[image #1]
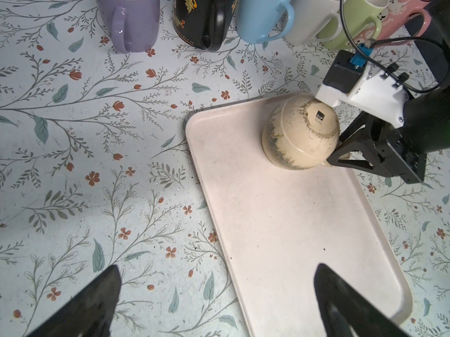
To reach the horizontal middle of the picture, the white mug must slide left.
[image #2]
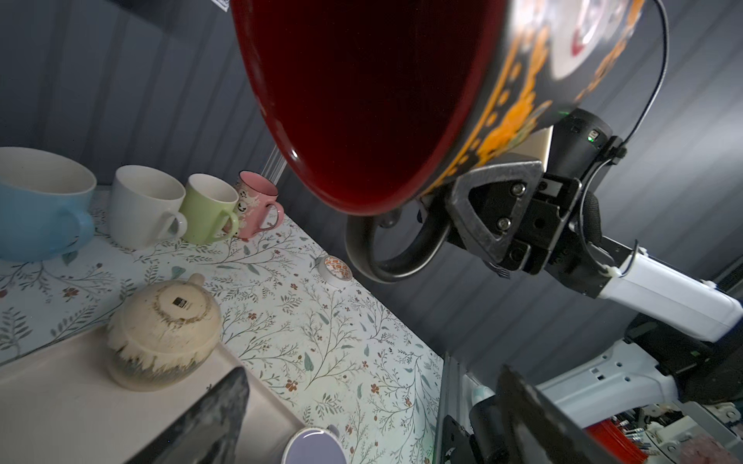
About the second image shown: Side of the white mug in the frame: left.
